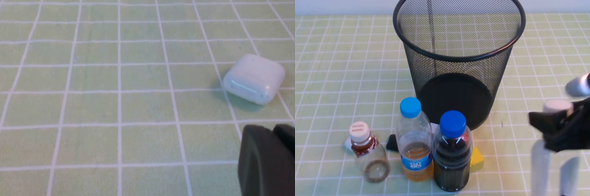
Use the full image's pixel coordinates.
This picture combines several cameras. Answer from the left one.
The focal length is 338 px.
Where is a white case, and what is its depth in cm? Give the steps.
Location: (254, 79)
Edges: (231, 68), (278, 88)
Span in the image = √((278 - 231)² + (88 - 68)²) = 51 px
True span ≈ 4.3 cm
Depth = focal length × true span / span in the image = 338 × 4.3 / 51 = 28.5 cm
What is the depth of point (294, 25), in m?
0.393
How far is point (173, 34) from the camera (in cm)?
37.7
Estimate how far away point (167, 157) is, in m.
0.255
